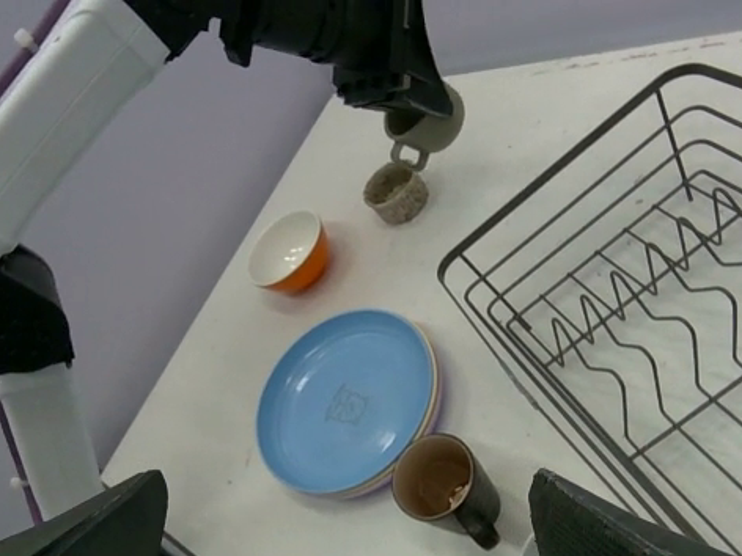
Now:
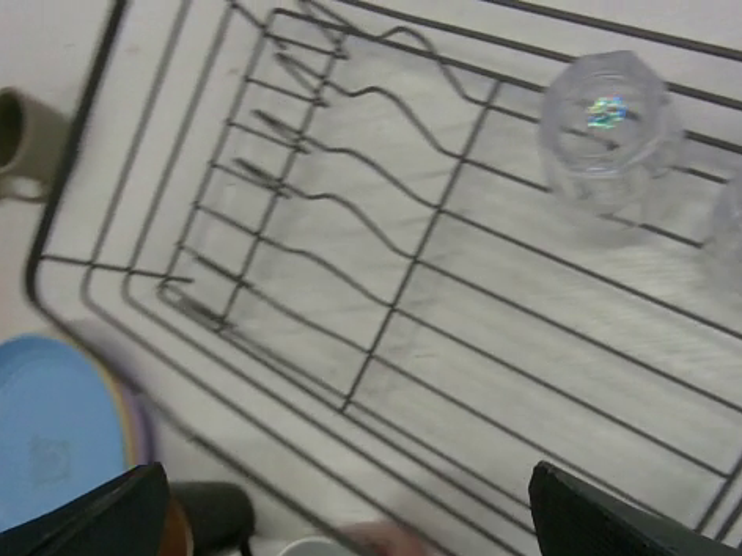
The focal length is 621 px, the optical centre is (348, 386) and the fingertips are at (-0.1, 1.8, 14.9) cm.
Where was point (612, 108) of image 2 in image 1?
out of view
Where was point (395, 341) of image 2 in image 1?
[704, 424]
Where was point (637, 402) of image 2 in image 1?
out of view
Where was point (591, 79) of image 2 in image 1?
out of view
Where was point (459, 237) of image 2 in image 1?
out of view
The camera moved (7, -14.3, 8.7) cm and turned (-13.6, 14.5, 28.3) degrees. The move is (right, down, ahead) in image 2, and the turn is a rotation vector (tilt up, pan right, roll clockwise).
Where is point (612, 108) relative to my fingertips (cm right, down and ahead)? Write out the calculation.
In image 1: out of view, so can't triangulate
Estimated depth ≈ 23.5 cm
Right of the camera ≈ 10.1 cm
Down from the camera ≈ -10.7 cm
Offset = (right, down, depth) - fingertips = (10.1, -10.7, 23.5) - (-0.1, 1.8, 14.9) = (10.2, -12.5, 8.6) cm
Between the fingers? no
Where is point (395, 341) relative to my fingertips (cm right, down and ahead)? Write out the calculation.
In image 1: (704, 424)
Lens distortion: small
Without the rotation = (704, 424) rotated by (13.6, -14.5, -28.3) degrees = (476, 156)
Disparity in y = 156 - 341 = -185 px
Pixels from centre = 156 - 386 = -230 px
Depth = (focal length * move down - pixels from centre * move ahead) / disparity = (621 * (-14.3) - (-230) * 8.7) / (-185) = (-8880.3 - (-2001)) / (-185) = -6879.3 / (-185) = 37.2 cm
Right of the camera = (x - centre x) * depth / focal length = (395 - 348) * 37.2 / 621 = 2.8 cm
Down from the camera = (y - centre y) * depth / focal length = (341 - 386) * 37.2 / 621 = -2.7 cm
Offset = (right, down, depth) - fingertips = (2.8, -2.7, 37.2) - (-0.1, 1.8, 14.9) = (2.9, -4.5, 22.3) cm
Between the fingers? no
